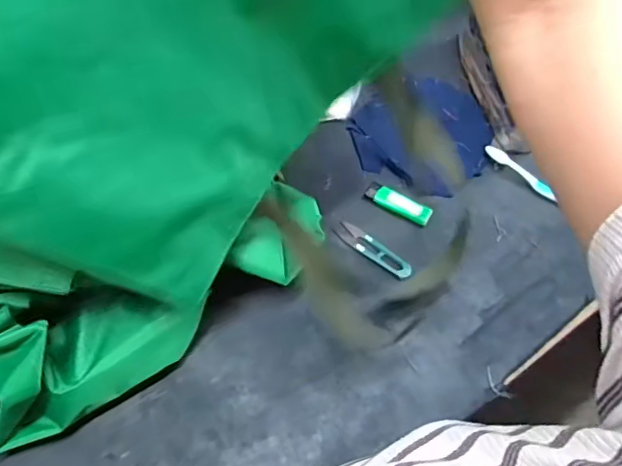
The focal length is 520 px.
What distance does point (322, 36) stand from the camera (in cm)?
40.6

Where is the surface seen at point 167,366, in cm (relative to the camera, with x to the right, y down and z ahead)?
(-14.4, 13.5, 53.3)

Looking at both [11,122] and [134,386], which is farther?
[134,386]

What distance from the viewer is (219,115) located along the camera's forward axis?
0.432 metres

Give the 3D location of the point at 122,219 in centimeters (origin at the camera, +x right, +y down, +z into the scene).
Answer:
(-15.5, -1.1, 43.6)

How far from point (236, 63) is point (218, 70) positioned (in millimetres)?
15

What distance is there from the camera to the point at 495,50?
23.0 cm

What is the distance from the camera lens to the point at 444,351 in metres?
0.542

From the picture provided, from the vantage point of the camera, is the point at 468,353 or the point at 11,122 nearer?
the point at 11,122

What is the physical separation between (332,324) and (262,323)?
0.244 feet

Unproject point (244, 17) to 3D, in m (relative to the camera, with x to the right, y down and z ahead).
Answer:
(-0.049, -0.161, 0.394)

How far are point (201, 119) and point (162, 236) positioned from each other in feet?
0.347

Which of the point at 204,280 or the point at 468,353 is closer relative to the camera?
the point at 204,280

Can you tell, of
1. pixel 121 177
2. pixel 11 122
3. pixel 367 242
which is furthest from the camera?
pixel 367 242

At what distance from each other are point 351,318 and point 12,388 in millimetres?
318

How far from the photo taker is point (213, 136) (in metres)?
0.439

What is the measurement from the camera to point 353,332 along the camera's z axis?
0.551 metres

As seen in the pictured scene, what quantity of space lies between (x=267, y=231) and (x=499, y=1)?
33.0 centimetres

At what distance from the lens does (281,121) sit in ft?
1.482

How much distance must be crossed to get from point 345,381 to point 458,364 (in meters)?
0.119

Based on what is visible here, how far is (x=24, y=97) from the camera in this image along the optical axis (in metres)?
0.376

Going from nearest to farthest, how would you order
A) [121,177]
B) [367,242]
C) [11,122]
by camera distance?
[11,122] → [121,177] → [367,242]

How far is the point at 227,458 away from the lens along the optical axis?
0.503 m
